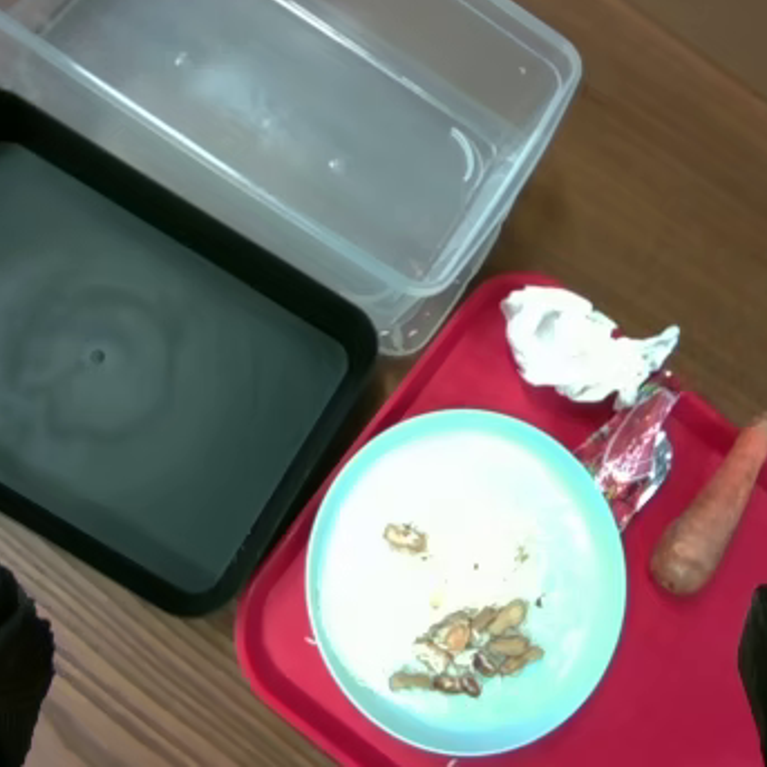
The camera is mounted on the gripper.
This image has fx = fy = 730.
<question>To center the gripper on the orange carrot located at (689, 553), go left or right?</question>
<answer>right</answer>
<question>For the gripper to line up with the red serving tray located at (665, 718), what vertical move in the gripper's frame is needed? In centimetres, please. Digits only. Positive means up.</question>
<answer>-30.3</answer>
<question>how far sideways is the black tray located at (23, 316) from the tool tip
In centimetres, please. Digits only. Count right as positive.</question>
<answer>-20.9</answer>
<question>Please say whether the white tissue located at (580, 361) lies to the right of the robot's hand.</question>
<answer>yes</answer>
<question>How far to go forward till I'm level with the orange carrot located at (689, 553)? In centimetres, please. Digits only.</question>
<answer>25.8</answer>
<question>With respect to the gripper, is the red serving tray located at (665, 718) located on the left or on the right?</question>
<answer>right</answer>
